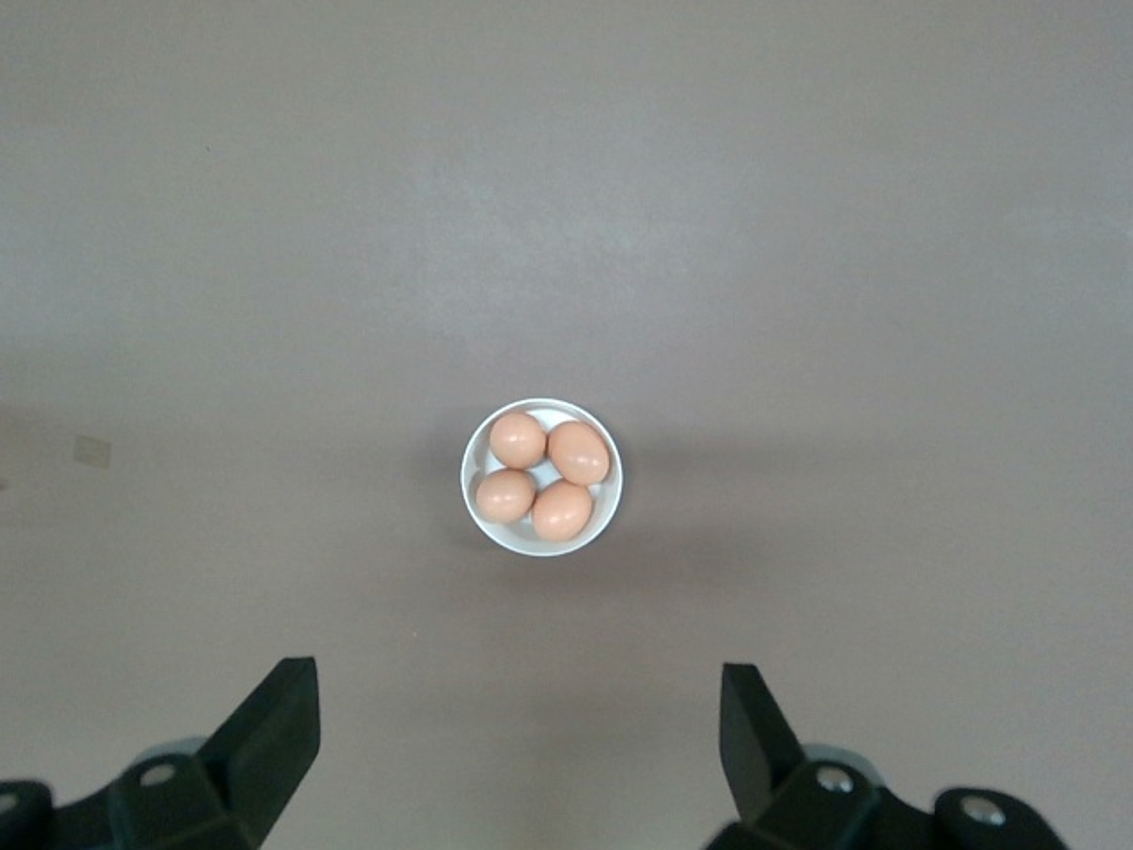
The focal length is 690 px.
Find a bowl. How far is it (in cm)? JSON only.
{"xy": [517, 535], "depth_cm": 52.3}
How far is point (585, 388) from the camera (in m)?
0.54
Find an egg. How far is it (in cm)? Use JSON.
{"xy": [579, 455], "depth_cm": 50.4}
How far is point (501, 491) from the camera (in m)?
0.51
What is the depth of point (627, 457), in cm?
55.1
